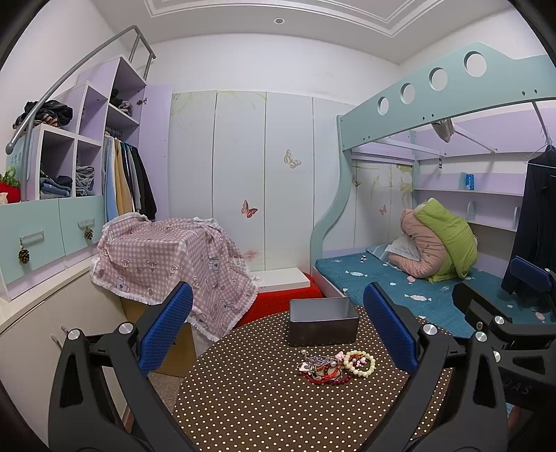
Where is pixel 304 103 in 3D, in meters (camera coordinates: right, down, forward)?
(0.225, -1.011, 1.583)

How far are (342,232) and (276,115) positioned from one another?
1117mm

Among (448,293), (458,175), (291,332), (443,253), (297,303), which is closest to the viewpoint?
(291,332)

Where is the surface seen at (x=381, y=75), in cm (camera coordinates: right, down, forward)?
(111.7, -161.2, 170.0)

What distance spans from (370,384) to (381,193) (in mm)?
1832

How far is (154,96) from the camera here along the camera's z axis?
4.101 ft

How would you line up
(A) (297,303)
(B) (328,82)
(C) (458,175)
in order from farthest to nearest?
1. (B) (328,82)
2. (C) (458,175)
3. (A) (297,303)

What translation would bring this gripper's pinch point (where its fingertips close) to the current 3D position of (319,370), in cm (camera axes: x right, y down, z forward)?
(7.4, 22.3, 17.7)

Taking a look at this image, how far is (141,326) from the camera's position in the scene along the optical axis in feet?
0.22

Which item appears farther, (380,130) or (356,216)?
(356,216)

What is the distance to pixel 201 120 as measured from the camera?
1444 mm

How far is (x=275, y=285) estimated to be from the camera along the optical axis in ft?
4.64

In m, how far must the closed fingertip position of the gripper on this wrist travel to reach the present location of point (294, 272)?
1.55

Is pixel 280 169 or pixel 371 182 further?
pixel 371 182

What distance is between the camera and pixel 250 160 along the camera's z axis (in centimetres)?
156.8

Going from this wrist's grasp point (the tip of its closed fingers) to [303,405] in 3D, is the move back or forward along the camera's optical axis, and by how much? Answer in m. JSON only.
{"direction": "forward", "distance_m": 0.106}

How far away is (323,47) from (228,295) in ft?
7.69

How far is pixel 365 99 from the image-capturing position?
1.70m

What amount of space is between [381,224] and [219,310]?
1581 millimetres

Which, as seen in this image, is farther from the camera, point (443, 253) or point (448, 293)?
point (443, 253)

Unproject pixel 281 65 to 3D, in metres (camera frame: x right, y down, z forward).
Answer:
(0.034, -1.398, 1.504)

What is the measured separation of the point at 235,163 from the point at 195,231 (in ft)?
2.43

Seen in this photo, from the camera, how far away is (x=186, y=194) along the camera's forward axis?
150.1 centimetres

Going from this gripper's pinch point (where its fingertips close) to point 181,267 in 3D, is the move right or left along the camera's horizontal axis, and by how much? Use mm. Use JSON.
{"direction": "left", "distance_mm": 396}

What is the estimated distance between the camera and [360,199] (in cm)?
177.8

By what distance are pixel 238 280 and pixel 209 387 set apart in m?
1.09

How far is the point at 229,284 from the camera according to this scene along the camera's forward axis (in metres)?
1.26
